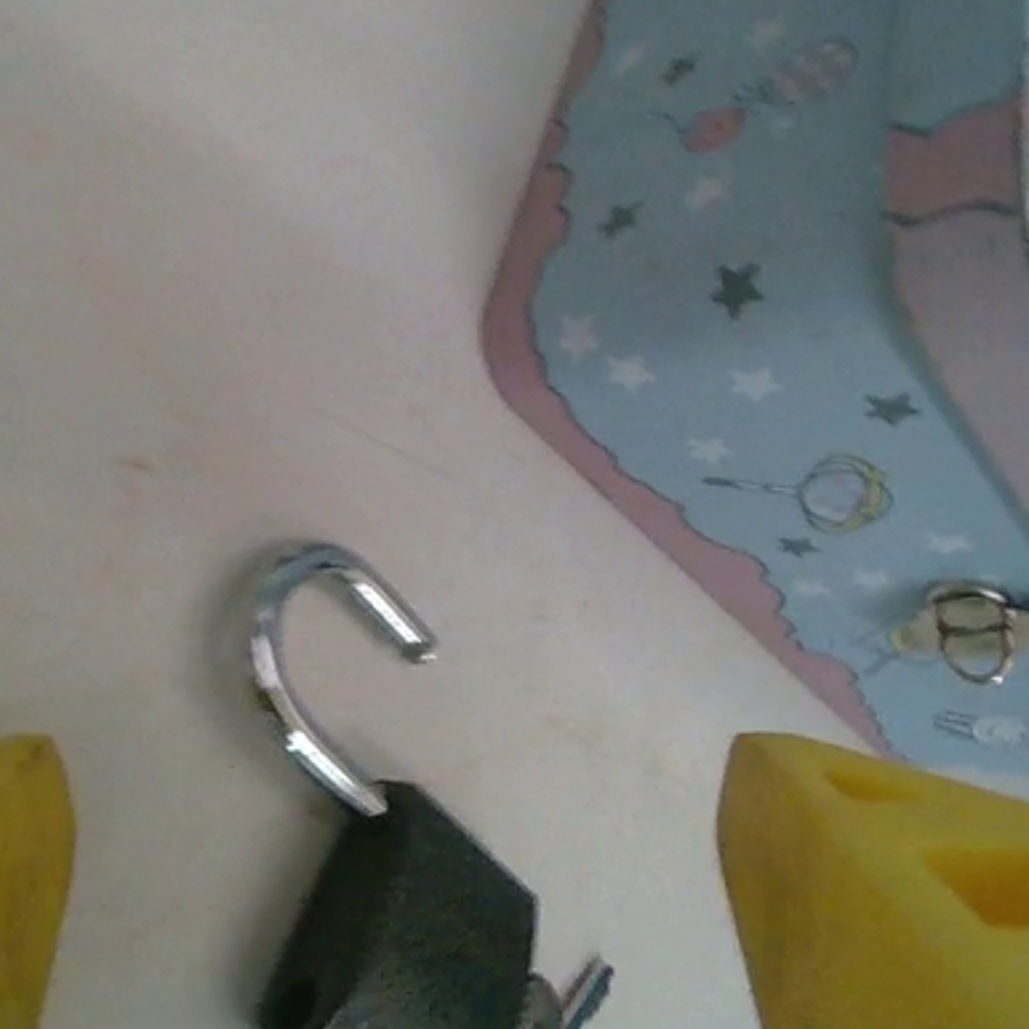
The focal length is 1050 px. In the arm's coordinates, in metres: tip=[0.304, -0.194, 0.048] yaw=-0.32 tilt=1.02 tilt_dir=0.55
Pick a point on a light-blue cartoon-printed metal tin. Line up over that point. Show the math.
Light-blue cartoon-printed metal tin: pixel (854, 323)
Spot straight below the gripper: (192, 763)
Offset right in the picture ≈ 0.051 m
Offset up in the picture ≈ 0.049 m
Picture right, in the arm's axes = (cos(yaw), sin(yaw)) = (cos(-0.32), sin(-0.32)) = (0.949, -0.315)
Picture up, in the arm's axes = (-sin(yaw), cos(yaw)) = (0.315, 0.949)
Move = offset right × picture right + offset up × picture up = 0.051 × (0.949, -0.315) + 0.049 × (0.315, 0.949) = (0.064, 0.030) m
Goal = tip + move = (0.304, -0.194) + (0.064, 0.030) = (0.368, -0.164) m
Distance to move = √(0.064² + 0.030²) = 0.071 m
Lined up before moving (within 0.02 m)? 0.071 ≥ 0.02, so no
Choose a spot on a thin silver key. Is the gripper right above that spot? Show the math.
Thin silver key: pixel (579, 995)
Spot straight below the gripper: (192, 763)
Offset right in the picture ≈ 0.069 m
Offset up in the picture ≈ -0.037 m
Picture right, in the arm's axes = (cos(yaw), sin(yaw)) = (cos(-0.32), sin(-0.32)) = (0.949, -0.315)
Picture up, in the arm's axes = (-sin(yaw), cos(yaw)) = (0.315, 0.949)
Move = offset right × picture right + offset up × picture up = 0.069 × (0.949, -0.315) + (-0.037) × (0.315, 0.949) = (0.054, -0.057) m
Goal = tip + move = (0.304, -0.194) + (0.054, -0.057) = (0.358, -0.251) m
Distance to move = √(0.054² + (-0.057)²) = 0.079 m
Lined up (within 0.02 m)? 0.079 ≥ 0.02, so no
